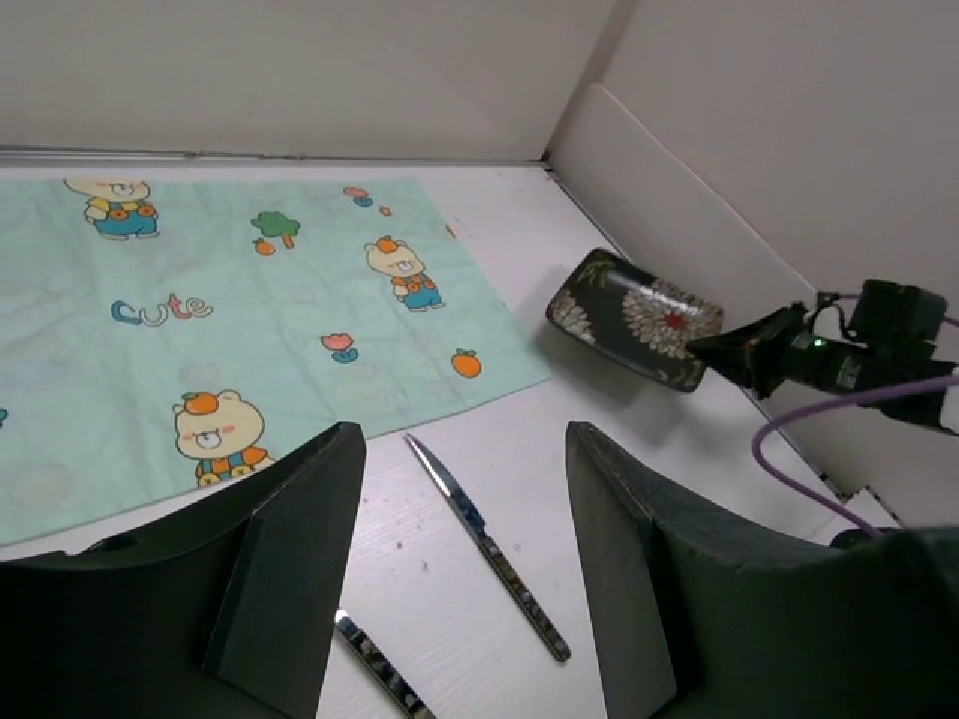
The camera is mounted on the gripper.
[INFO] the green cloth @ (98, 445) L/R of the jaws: left
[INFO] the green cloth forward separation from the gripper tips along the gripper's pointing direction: 144mm
